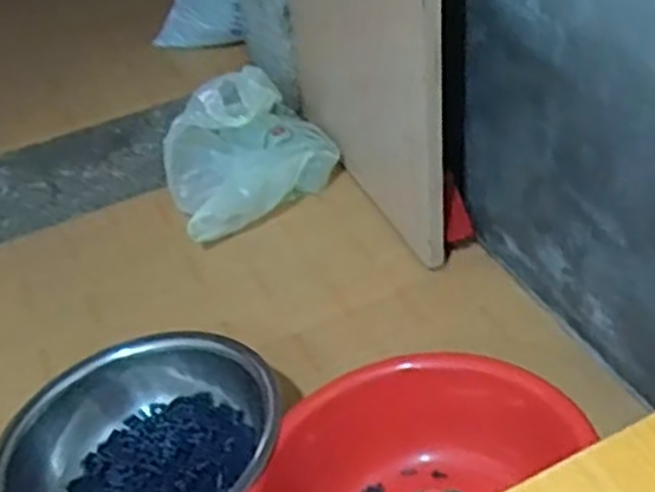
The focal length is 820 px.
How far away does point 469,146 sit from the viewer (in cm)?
121.1

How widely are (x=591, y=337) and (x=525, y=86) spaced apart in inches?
13.12

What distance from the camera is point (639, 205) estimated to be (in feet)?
2.961

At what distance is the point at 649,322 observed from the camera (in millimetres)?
952

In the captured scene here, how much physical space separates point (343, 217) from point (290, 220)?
87 millimetres

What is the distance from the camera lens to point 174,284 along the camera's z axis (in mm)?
1263

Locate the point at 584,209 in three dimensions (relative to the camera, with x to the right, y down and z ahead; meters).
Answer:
(0.315, -0.044, 1.009)

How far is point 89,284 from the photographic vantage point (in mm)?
1239

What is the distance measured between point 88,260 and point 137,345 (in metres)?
0.311

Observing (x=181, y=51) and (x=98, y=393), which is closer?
(x=98, y=393)

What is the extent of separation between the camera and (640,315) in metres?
0.965

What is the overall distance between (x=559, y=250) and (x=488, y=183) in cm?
17.1

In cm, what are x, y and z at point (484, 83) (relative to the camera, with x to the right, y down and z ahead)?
(21.3, -22.1, 112.2)

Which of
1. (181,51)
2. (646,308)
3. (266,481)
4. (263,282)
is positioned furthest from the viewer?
(181,51)

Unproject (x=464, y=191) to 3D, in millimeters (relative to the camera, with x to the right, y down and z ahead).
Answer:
(205, -82, 1235)

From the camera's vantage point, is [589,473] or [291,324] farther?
[291,324]

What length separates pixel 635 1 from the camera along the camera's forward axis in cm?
79.5

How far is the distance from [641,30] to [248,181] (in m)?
0.652

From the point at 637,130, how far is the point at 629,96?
37 millimetres

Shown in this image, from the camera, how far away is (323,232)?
132.3cm

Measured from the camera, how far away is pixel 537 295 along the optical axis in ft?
3.832

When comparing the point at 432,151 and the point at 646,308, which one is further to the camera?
the point at 432,151

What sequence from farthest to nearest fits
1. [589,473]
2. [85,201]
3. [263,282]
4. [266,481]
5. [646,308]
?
[85,201] → [263,282] → [646,308] → [266,481] → [589,473]
